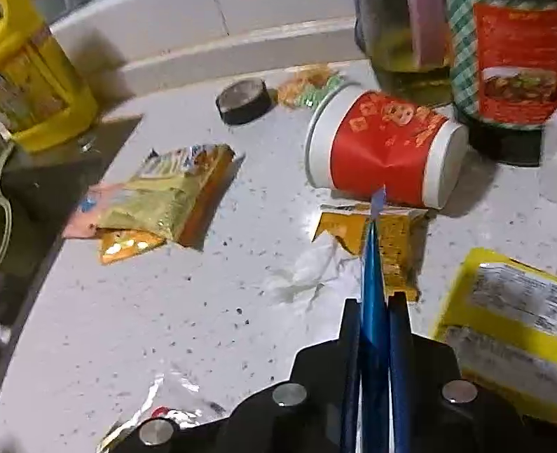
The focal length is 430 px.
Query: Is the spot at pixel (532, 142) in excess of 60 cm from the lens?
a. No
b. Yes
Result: a
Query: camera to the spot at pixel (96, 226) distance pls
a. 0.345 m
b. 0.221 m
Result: a
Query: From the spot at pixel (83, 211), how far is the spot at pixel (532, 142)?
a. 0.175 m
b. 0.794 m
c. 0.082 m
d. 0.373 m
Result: d
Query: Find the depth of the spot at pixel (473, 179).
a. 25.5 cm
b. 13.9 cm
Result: a
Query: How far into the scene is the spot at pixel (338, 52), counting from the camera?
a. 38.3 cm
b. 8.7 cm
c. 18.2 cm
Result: a
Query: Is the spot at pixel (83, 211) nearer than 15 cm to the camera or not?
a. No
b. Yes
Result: a
